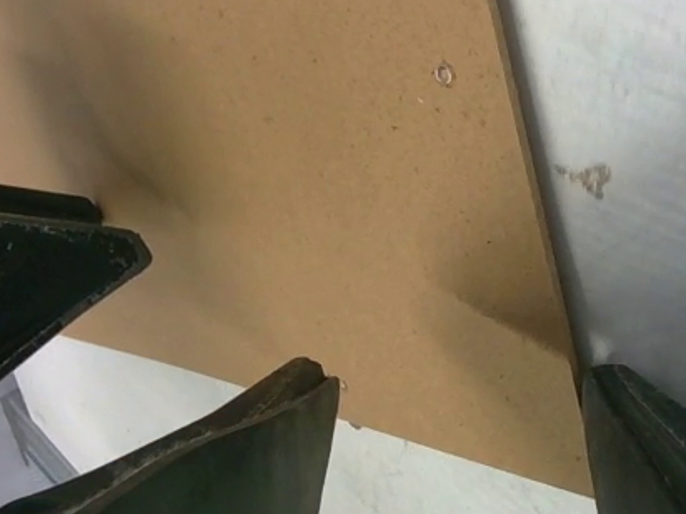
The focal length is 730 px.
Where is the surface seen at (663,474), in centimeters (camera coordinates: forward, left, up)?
(8.4, -4.0, -2.7)

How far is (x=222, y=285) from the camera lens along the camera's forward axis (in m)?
0.26

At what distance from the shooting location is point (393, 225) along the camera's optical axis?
17.2 cm

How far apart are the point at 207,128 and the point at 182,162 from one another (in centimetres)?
2.5

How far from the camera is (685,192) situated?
11.1cm

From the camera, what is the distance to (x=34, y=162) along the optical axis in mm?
351

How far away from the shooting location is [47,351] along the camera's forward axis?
504 millimetres

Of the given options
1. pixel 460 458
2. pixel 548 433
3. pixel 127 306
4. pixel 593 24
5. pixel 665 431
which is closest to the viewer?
pixel 665 431

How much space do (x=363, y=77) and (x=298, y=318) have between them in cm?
9.1

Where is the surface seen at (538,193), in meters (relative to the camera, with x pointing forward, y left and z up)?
(0.135, -0.038, 0.012)

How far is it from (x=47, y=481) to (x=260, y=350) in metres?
0.55

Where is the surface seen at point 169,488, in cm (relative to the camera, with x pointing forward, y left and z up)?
(8.3, 1.9, -2.6)

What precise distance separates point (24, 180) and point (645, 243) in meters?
0.33

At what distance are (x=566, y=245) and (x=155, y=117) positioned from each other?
152mm

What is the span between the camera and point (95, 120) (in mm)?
277

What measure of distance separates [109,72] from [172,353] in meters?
0.12

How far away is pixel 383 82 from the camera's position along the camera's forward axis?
0.506ft

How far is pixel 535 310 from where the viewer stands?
0.15 m

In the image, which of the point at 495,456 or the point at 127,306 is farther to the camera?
the point at 127,306

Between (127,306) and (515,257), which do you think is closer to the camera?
(515,257)

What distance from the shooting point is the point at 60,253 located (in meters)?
0.23

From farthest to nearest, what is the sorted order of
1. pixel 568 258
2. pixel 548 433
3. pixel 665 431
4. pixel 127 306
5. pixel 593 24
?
pixel 127 306 → pixel 548 433 → pixel 568 258 → pixel 593 24 → pixel 665 431

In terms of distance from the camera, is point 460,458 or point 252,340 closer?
point 460,458
